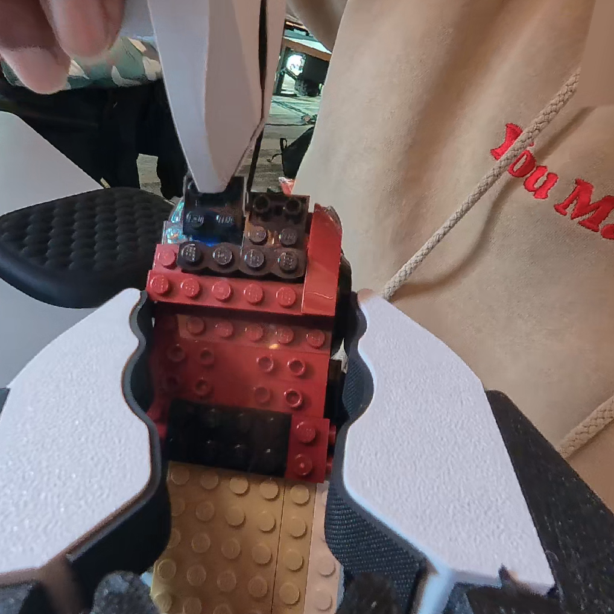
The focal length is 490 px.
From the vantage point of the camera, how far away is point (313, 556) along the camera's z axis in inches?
4.79

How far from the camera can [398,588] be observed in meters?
0.067

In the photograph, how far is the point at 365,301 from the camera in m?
0.122

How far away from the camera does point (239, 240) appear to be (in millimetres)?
127

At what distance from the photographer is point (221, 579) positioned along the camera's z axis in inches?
4.63

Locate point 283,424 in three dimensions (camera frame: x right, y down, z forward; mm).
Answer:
(-7, 31, 122)

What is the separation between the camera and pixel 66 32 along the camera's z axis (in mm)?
96

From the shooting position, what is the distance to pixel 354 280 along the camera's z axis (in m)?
0.297

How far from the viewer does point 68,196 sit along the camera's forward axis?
1.315ft

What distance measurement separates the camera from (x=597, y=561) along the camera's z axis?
67mm
